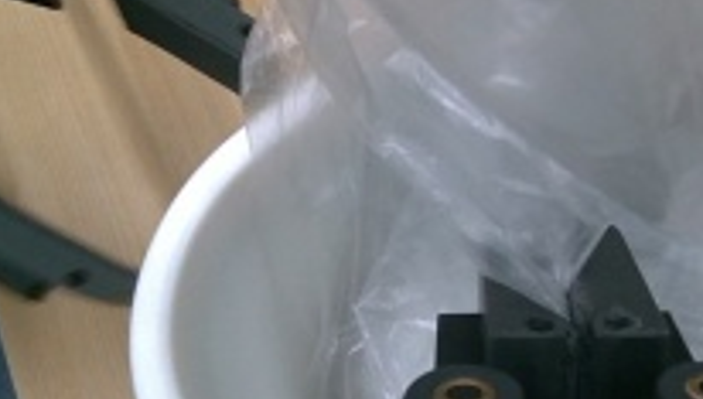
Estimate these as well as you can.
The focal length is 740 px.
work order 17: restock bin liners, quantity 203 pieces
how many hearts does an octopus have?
three hearts

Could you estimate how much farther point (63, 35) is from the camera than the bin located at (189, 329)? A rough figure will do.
approx. 23 cm

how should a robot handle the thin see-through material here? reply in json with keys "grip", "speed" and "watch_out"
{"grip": "pinch a loose fold gently", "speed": "slow", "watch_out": "it can snag, tear or cling to the fingers"}

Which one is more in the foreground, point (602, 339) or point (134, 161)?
point (602, 339)

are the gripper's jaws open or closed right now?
closed, or very nearly

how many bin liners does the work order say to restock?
the work order says to restock 203 pieces.

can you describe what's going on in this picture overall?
a black gripper is reaching over a round white container with clear, crinkly plastic draped in and over it. the container sits on a light wood-look surface, with some dark curved parts off to the left.

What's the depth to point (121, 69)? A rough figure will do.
approx. 34 cm

